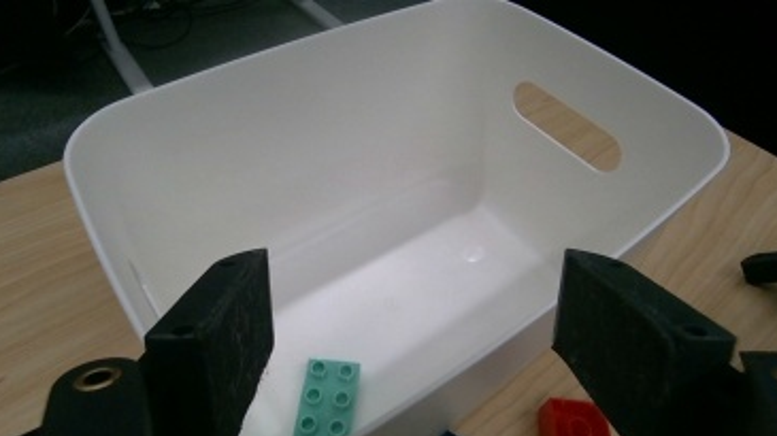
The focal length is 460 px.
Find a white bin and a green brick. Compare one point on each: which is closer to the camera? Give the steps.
White bin: at (343, 152), depth ≈ 30.8 cm
Green brick: at (328, 400), depth ≈ 25.9 cm
Comparison: 25.9 < 30.8
Answer: green brick
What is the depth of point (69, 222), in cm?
34.9
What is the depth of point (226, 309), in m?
0.08
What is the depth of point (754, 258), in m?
0.33
